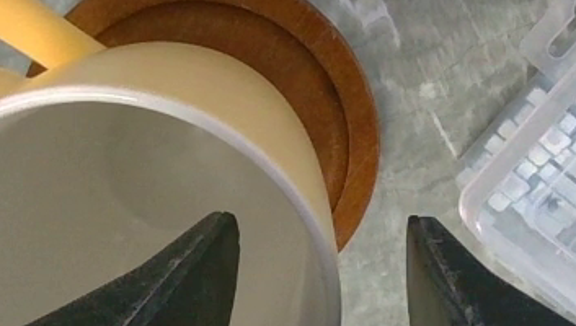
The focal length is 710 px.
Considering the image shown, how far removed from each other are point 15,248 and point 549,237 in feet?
0.444

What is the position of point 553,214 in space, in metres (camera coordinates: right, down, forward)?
(0.073, 0.014, 0.190)

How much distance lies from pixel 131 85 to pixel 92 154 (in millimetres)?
86

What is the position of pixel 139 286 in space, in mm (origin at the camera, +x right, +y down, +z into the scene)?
(-21, 17, 103)

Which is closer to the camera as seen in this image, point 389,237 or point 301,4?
point 301,4

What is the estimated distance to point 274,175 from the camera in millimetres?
115

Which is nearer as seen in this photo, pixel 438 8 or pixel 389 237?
pixel 438 8

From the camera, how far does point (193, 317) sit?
0.109 m

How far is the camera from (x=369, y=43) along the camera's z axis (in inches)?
8.59

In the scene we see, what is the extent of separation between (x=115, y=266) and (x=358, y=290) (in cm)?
8.6

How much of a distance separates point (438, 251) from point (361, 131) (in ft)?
0.348

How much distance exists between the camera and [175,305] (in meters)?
0.099

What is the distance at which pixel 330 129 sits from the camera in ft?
0.716

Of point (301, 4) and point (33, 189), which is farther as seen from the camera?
point (301, 4)

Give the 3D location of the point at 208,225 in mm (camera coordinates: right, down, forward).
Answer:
(-15, 12, 134)

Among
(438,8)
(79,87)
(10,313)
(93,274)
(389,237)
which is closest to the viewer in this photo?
(79,87)

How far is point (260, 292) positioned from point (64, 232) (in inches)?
2.01

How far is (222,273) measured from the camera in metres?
0.133

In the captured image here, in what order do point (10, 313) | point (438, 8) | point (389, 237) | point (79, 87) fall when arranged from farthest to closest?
point (389, 237) → point (438, 8) → point (10, 313) → point (79, 87)

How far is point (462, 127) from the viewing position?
0.226m

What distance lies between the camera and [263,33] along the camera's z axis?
0.690ft

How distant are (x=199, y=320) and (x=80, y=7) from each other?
12.5 cm

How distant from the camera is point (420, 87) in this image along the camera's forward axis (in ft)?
0.728
